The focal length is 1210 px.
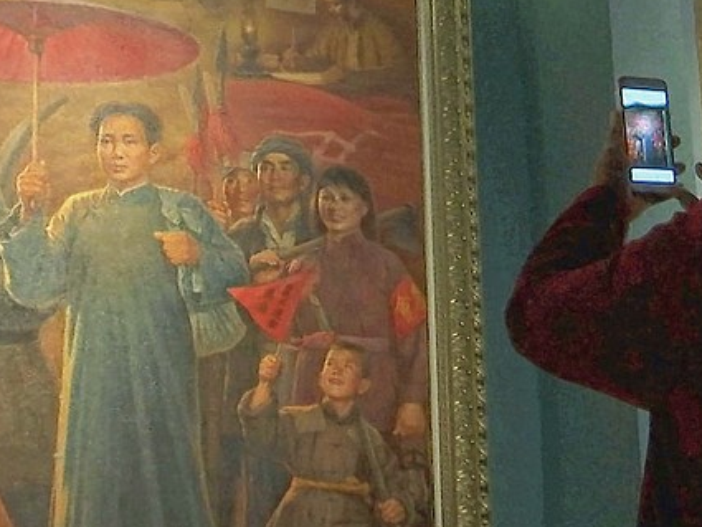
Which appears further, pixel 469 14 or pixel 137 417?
pixel 469 14

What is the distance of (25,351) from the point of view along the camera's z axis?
2463mm

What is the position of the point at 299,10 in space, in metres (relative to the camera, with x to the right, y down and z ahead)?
(-0.12, -0.59, 2.82)

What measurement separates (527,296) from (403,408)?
1.40 metres

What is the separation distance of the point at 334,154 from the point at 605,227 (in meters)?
1.48

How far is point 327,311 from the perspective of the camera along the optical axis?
2657 mm

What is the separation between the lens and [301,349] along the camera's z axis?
262cm

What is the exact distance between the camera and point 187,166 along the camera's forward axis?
8.70ft

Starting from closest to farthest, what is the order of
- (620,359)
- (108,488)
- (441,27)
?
(620,359)
(108,488)
(441,27)

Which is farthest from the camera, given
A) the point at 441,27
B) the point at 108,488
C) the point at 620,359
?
the point at 441,27

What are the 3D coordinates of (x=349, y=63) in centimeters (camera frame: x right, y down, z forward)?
(0, -47, 282)

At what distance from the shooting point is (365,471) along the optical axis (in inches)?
102

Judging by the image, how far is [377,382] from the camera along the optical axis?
2.65 meters

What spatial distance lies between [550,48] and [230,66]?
80 centimetres

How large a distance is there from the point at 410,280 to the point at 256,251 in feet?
1.16

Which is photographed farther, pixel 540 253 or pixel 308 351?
pixel 308 351

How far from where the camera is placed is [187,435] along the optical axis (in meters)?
2.51

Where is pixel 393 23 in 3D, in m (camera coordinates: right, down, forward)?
(0.10, -0.57, 2.88)

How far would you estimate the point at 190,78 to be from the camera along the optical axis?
2693 millimetres

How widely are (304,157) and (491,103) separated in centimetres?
56

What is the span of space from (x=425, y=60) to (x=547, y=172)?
399 millimetres

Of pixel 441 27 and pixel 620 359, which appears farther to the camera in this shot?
pixel 441 27

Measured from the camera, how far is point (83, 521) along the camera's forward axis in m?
2.41
